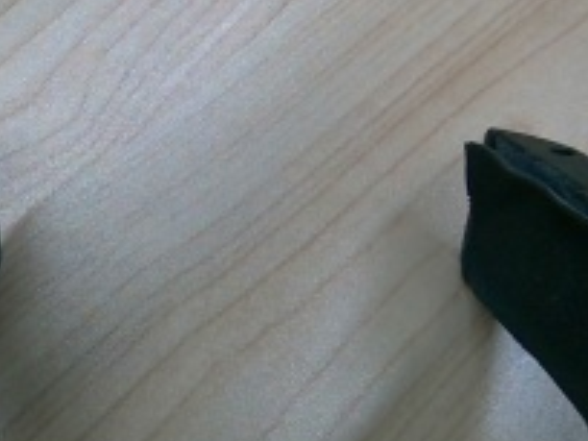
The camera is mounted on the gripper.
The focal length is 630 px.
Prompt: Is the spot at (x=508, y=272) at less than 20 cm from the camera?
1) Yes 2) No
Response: 1

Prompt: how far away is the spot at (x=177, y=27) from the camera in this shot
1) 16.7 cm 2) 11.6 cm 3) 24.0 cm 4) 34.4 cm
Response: 2

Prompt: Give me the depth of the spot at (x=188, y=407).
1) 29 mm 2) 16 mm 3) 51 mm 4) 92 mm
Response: 4

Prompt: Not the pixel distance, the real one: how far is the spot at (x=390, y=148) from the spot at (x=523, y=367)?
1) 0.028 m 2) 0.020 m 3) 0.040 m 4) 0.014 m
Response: 3

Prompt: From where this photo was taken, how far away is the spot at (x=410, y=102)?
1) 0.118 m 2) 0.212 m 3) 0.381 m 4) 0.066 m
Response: 1

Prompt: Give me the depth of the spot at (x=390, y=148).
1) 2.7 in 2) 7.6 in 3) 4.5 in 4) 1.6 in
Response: 3

